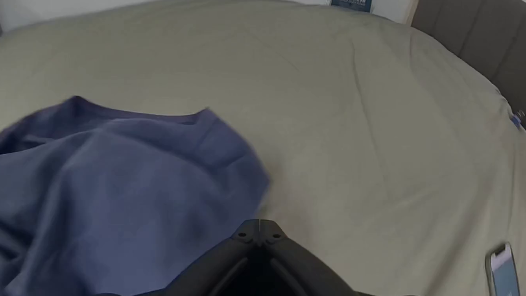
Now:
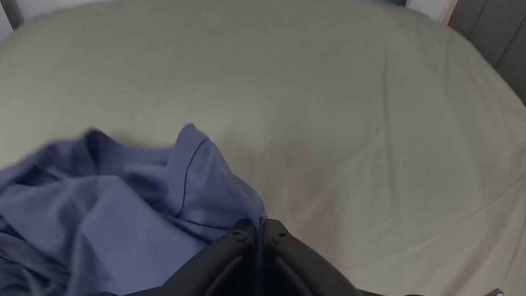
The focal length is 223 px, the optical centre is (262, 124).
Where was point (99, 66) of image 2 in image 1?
[78, 68]
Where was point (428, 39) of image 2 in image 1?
[393, 36]
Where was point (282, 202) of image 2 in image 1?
[271, 172]
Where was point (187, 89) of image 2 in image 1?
[167, 81]
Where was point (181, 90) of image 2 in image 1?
[162, 82]
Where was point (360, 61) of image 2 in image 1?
[331, 54]
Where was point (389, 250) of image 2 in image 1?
[388, 211]
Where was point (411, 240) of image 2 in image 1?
[408, 200]
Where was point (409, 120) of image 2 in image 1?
[383, 98]
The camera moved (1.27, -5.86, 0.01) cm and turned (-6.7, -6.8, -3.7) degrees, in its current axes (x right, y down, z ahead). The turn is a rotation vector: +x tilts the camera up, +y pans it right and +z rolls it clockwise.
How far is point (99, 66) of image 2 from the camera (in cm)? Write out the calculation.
In image 1: (78, 68)
Lens distortion: too large to triangulate
Depth by eye: about 36.4 cm
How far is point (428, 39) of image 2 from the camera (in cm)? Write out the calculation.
In image 1: (393, 36)
Lens distortion: too large to triangulate
Depth by eye: about 47.4 cm
